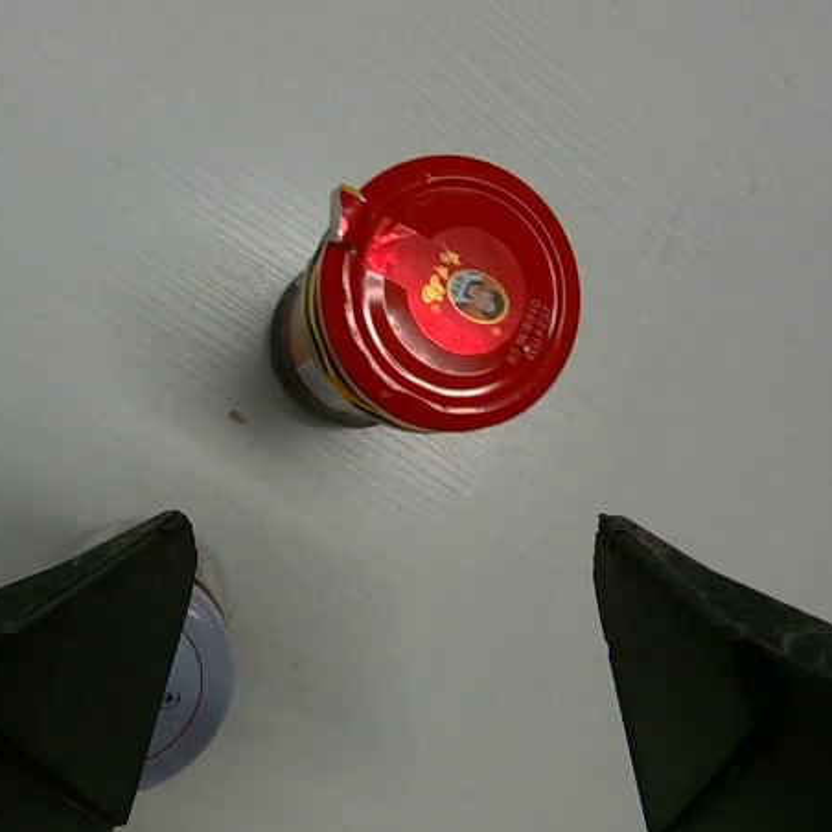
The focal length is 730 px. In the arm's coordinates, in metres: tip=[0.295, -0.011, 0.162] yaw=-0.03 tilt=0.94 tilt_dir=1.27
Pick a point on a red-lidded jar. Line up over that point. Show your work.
Red-lidded jar: pixel (427, 321)
Where the gripper would land: (278, 492)
Offset right in the image: about 0.013 m
Offset up in the image: about 0.046 m
Image right, in the arm's axes = (cos(yaw), sin(yaw)) = (cos(-0.03), sin(-0.03)) = (1.000, -0.030)
Image up, in the arm's axes = (-sin(yaw), cos(yaw)) = (0.030, 1.000)
Move = offset right * image right + offset up * image up = 0.013 * (1.000, -0.030) + 0.046 * (0.030, 1.000) = (0.014, 0.046) m
Target = tip + move = (0.295, -0.011) + (0.014, 0.046) = (0.309, 0.035) m
Distance to move = sqrt(0.014^2 + 0.046^2) = 0.048 m
Already lined up (within 0.02 m)? 0.048 >= 0.02, so no
